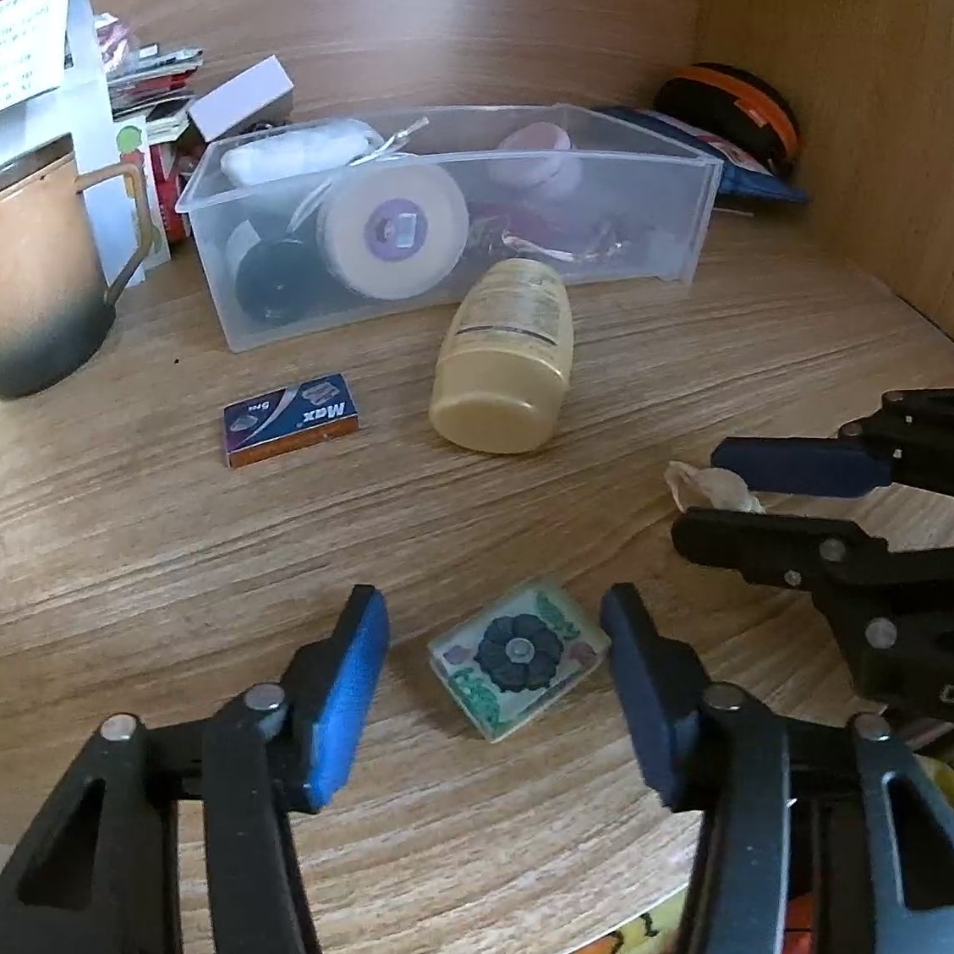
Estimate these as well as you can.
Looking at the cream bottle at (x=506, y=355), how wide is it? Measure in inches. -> approximately 1.8 in
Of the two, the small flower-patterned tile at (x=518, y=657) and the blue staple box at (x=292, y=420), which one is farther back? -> the blue staple box
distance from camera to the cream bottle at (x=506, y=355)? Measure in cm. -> approximately 16.8 cm
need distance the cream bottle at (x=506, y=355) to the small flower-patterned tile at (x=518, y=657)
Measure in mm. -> approximately 98 mm
